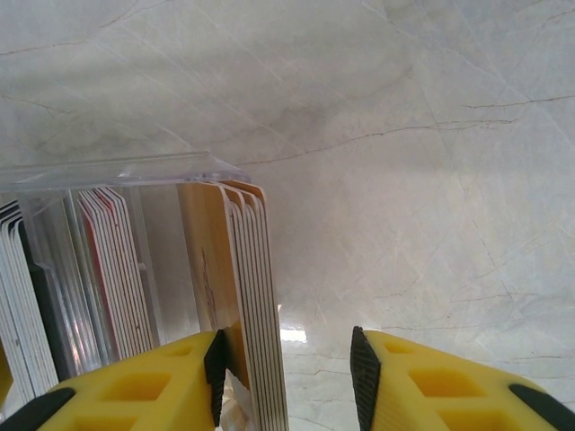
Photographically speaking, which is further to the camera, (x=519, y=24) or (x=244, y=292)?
(x=519, y=24)

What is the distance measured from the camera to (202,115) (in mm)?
141

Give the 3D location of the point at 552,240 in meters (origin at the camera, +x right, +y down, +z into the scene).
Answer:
(0.117, 0.010, 0.152)

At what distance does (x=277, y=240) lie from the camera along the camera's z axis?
0.504 feet

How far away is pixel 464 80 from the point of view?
13.7 cm

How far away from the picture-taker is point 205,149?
0.475ft

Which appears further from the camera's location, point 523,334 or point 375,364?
point 523,334

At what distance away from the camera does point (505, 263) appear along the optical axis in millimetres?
155

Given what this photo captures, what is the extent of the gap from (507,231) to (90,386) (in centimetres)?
16.0

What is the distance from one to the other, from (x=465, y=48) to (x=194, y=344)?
141mm

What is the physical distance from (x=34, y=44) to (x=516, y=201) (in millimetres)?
205

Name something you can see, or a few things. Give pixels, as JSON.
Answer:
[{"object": "credit cards", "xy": [220, 260]}]

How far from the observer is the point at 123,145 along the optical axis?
14.5 cm

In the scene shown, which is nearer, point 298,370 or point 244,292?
point 244,292

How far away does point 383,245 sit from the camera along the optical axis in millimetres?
153

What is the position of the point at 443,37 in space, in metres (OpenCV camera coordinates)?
(0.061, -0.068, 0.133)

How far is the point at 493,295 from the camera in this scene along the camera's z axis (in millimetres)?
158

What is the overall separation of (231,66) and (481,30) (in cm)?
9.6
